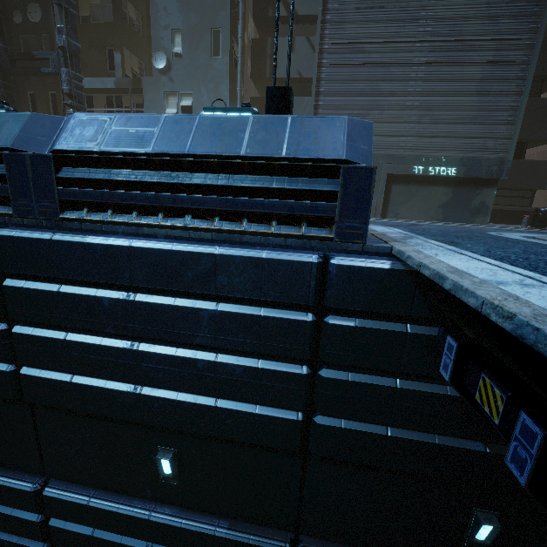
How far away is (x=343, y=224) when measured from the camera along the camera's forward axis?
14.4 ft

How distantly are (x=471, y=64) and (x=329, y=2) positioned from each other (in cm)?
685

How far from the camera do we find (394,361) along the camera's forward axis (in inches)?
171

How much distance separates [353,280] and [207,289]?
7.53ft

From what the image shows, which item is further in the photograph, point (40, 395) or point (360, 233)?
point (40, 395)

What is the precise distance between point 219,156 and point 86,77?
18.4 meters

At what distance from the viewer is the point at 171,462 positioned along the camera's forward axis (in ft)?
18.5

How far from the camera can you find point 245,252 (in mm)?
4337

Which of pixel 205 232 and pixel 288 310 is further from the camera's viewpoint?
pixel 205 232

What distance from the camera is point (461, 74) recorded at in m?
12.3

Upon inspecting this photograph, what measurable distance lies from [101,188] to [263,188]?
304 cm

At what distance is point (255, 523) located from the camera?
232 inches

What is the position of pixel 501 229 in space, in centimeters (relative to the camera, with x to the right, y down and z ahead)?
(908, -176, 1114)

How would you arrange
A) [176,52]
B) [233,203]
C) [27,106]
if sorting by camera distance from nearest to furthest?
[233,203]
[176,52]
[27,106]

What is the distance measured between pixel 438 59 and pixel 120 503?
62.8 ft

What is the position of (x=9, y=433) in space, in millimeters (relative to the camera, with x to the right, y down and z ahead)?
(-6127, 3701, 6448)

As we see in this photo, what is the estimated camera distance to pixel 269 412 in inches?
195

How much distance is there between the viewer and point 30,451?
648 centimetres

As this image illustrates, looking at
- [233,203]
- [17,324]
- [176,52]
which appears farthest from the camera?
[176,52]

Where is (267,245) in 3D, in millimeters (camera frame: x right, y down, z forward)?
(-96, -473, 4639)

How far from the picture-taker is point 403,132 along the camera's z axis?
13.2 meters

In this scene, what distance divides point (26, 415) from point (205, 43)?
59.0 feet

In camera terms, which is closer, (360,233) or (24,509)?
(360,233)
